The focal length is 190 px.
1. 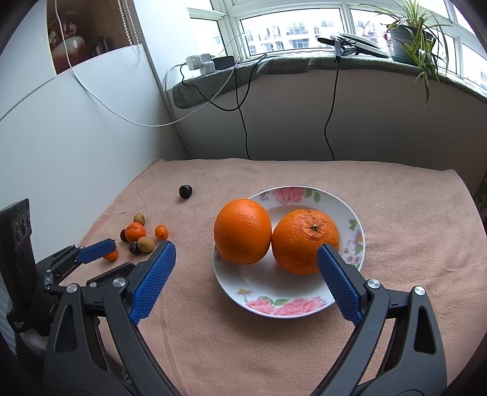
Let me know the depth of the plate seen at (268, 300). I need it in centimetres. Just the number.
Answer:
16.6
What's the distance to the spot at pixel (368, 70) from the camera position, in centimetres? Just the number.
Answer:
28.2
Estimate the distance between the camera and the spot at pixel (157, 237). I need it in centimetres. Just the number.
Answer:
29.9
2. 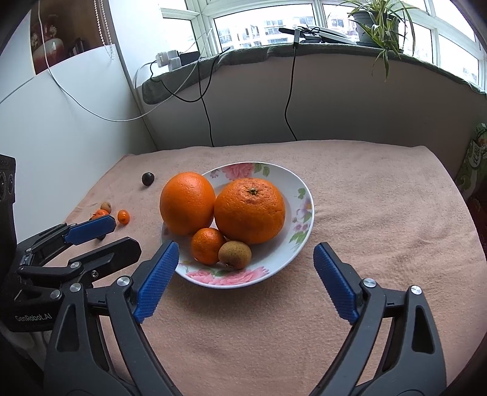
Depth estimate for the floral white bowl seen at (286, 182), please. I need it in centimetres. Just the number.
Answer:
22.9
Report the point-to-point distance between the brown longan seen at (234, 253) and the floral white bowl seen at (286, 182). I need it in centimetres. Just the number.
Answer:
11.3
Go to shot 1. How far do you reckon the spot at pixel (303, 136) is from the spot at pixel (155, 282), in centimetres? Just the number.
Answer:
46.2
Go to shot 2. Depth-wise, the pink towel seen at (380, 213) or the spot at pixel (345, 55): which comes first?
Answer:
pink towel seen at (380, 213)
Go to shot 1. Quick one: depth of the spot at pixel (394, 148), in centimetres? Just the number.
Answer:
36.5
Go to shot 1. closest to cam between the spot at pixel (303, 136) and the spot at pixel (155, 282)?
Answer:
spot at pixel (155, 282)
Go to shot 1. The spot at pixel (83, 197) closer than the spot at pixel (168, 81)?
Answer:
yes
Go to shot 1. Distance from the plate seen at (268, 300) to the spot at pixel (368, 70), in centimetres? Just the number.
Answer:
47.2
